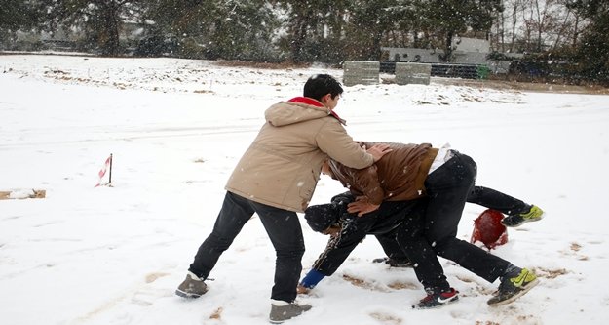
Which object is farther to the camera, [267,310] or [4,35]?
[4,35]

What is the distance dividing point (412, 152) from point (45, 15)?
44986mm

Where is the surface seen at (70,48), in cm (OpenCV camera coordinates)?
(-2192, -1069, 4675)

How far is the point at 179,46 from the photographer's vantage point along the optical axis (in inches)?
1668

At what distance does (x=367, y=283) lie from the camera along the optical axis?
396 cm

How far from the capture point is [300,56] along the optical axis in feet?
124

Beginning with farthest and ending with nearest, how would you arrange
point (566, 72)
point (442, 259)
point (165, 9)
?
point (165, 9) > point (566, 72) > point (442, 259)

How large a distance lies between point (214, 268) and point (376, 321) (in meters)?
1.48

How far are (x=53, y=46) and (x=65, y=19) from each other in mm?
6192

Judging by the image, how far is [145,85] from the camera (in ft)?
64.8

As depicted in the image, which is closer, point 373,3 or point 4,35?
point 373,3

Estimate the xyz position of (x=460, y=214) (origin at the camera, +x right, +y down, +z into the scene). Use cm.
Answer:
(110, 36, 350)

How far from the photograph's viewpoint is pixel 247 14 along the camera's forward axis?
33844 millimetres

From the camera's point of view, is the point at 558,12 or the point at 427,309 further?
the point at 558,12

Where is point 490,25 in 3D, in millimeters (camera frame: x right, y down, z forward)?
(12188, -8933, 32656)

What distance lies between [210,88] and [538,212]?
55.1 feet

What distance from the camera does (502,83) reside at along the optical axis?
90.4 feet

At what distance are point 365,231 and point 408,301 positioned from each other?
59cm

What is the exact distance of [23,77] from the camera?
1914 centimetres

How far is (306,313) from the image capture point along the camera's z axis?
3453 mm

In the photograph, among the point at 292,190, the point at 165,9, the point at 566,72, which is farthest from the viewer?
the point at 165,9

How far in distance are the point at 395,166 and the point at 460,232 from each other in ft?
6.81

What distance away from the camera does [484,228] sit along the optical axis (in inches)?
175
